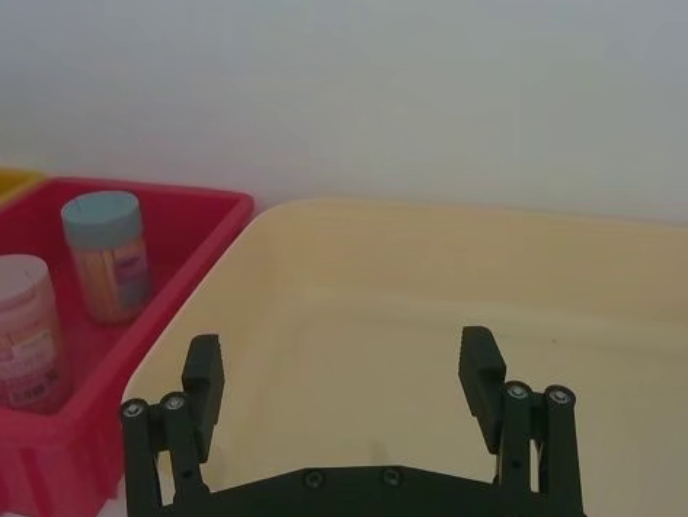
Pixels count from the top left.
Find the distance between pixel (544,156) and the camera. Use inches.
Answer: 14.6 in
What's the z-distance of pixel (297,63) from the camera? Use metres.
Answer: 0.377 m
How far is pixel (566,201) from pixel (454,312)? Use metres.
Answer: 0.105 m
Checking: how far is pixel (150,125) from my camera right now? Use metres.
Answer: 0.421 m
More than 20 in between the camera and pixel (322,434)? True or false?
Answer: False
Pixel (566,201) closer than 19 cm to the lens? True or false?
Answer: False
